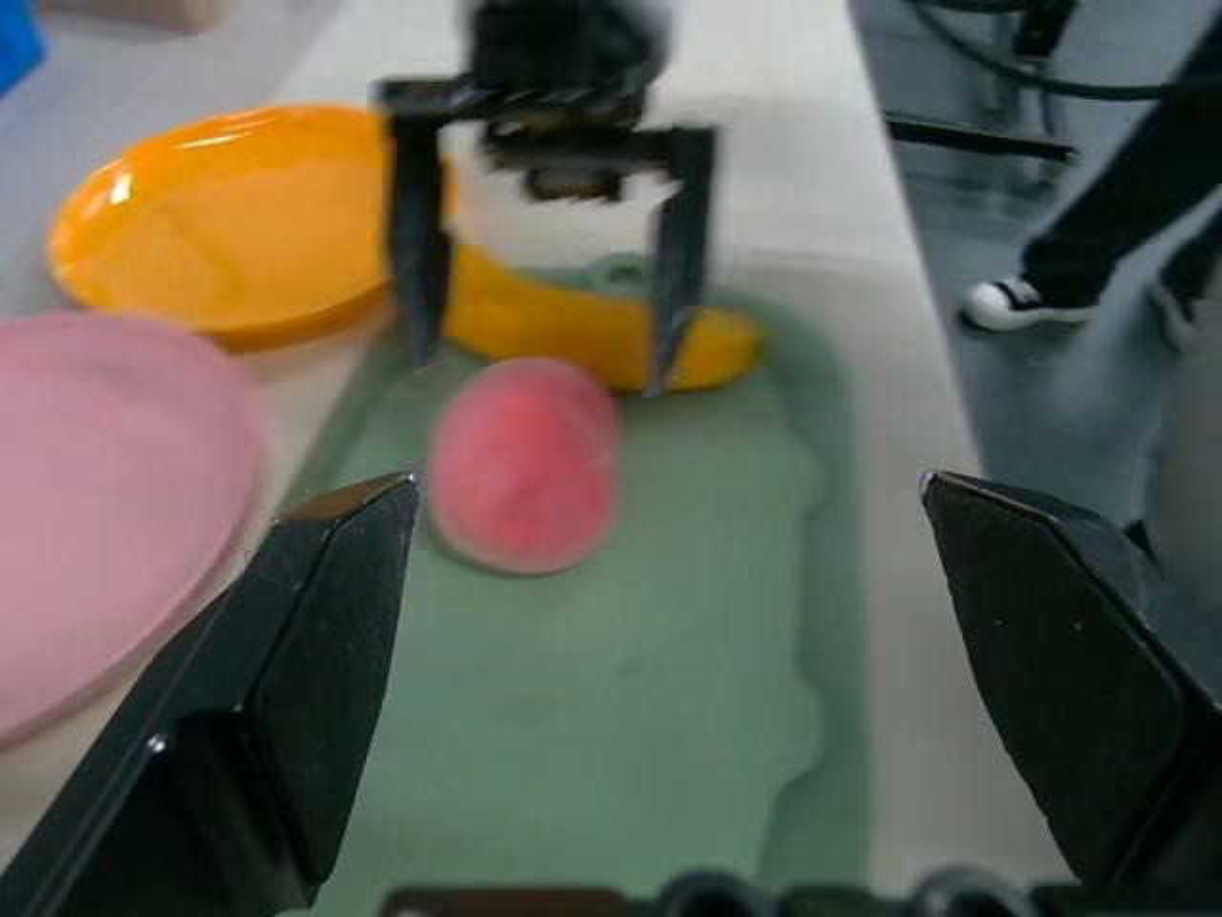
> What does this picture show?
A tabletop seen from your wrist camera, with toy-like fruit on a green tray, two colourful plates to the left, and another black gripper reaching in from the far side.
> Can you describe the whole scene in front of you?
Your dark gripper jaws are open over a pale table that holds a green tray with a pinkish-red, peach-like fruit and a yellow banana. An orange plate and a pink plate sit to the left, and a second black gripper is above the banana. On the right, beyond the table, a person's legs in dark trousers and black-and-white shoes can be seen on a grey floor.
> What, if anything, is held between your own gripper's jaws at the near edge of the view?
Nothing; the jaws are open and empty.
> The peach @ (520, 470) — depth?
22.6 centimeters
